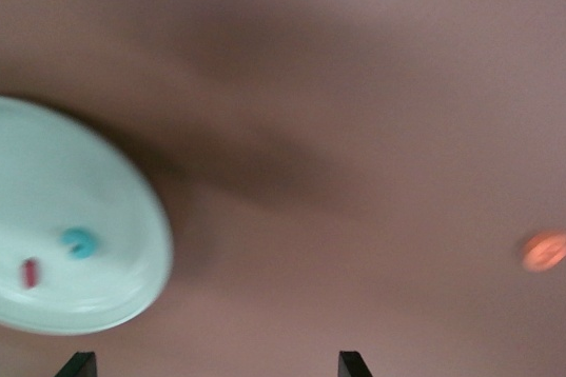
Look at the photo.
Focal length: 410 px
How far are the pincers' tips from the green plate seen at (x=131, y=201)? 14.5 centimetres
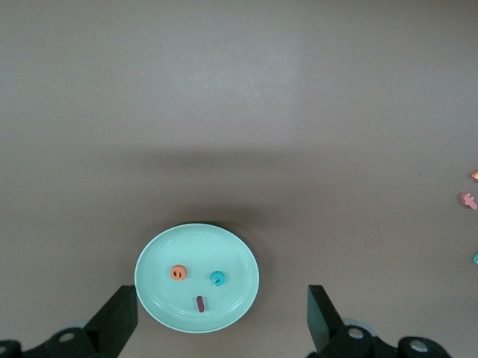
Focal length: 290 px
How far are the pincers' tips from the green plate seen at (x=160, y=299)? 36.6 centimetres
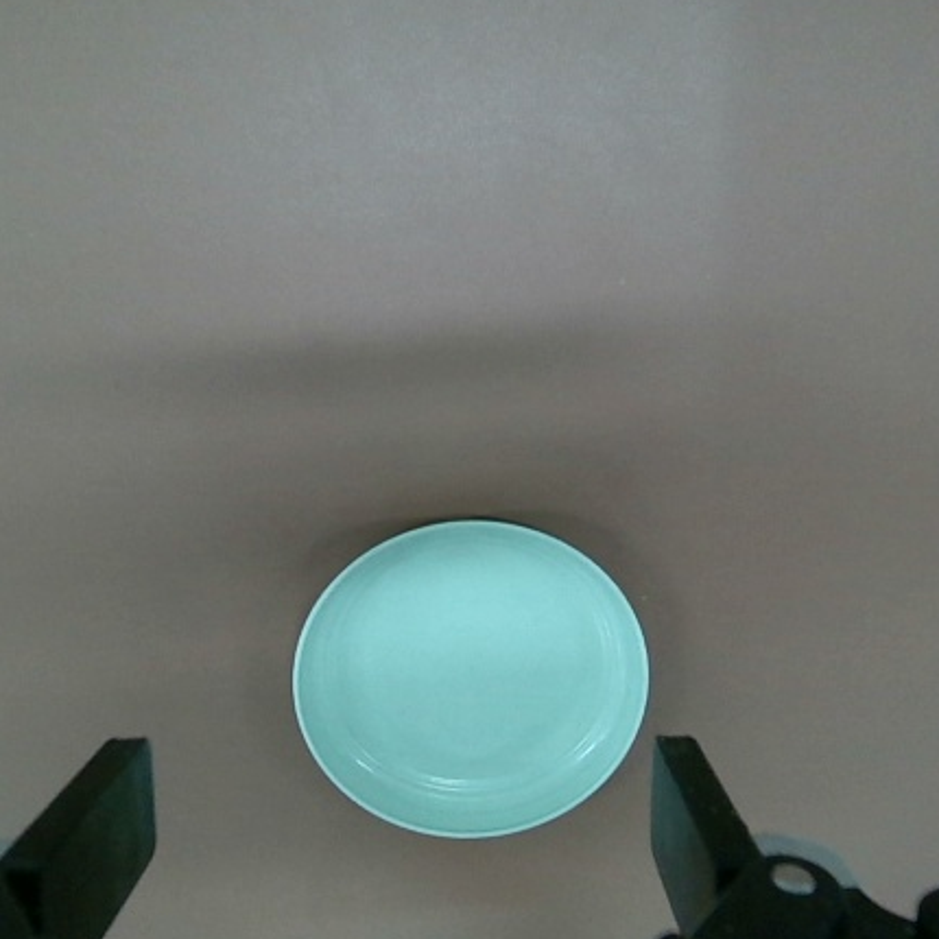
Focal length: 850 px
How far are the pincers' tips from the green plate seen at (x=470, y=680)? 33.6 centimetres
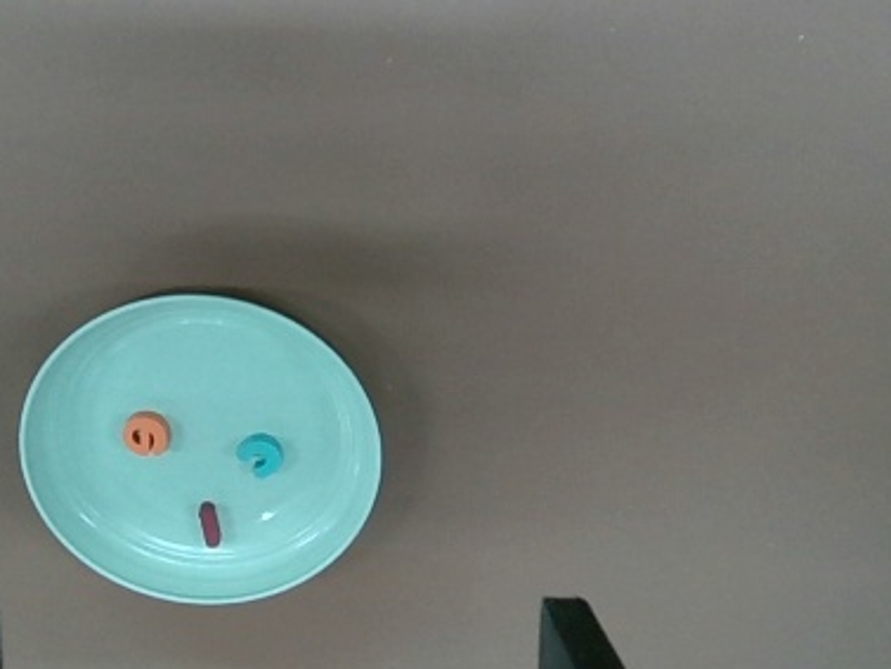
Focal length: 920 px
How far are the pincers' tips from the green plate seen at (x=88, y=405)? 36.6 centimetres
